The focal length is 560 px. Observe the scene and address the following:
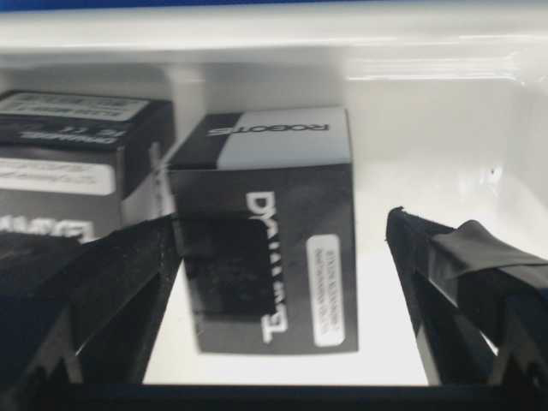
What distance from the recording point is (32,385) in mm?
79

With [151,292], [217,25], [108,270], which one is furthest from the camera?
[217,25]

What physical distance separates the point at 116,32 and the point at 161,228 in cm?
6.8

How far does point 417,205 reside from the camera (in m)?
0.19

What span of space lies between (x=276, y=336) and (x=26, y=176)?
0.08 metres

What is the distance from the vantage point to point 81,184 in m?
0.14

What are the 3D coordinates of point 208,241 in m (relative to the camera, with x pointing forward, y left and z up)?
(0.144, 0.016, -0.007)

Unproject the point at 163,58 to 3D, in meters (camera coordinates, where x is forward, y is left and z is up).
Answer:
(0.174, 0.033, 0.048)

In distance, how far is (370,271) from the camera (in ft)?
0.66

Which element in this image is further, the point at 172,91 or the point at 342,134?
the point at 172,91

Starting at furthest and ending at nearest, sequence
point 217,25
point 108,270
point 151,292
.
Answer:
point 217,25 → point 151,292 → point 108,270

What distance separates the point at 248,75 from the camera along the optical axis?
0.573ft

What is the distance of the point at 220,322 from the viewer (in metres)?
0.16

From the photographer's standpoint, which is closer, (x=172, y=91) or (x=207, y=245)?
(x=207, y=245)

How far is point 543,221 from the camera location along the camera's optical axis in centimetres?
18.8

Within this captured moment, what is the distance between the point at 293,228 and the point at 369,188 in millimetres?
57

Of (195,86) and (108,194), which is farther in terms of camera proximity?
(195,86)

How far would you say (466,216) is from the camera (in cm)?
19.0

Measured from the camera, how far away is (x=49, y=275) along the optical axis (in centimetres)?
10.0

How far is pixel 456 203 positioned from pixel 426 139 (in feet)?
0.08

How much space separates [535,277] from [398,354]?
13.0 centimetres

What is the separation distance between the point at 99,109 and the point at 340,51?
75 mm

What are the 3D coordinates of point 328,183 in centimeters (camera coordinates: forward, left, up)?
(13.3, -1.4, 0.7)
